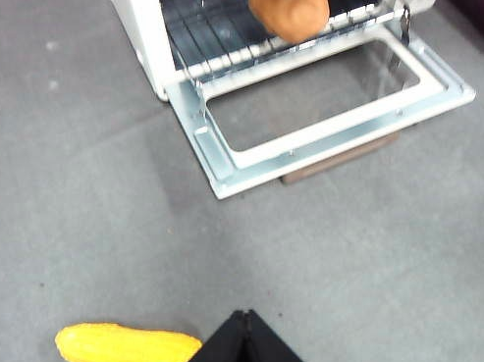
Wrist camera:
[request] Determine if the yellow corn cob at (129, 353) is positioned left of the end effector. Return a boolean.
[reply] True
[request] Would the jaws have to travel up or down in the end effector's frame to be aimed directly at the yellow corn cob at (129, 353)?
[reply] down
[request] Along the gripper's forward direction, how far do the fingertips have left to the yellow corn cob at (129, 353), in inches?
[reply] 8.0
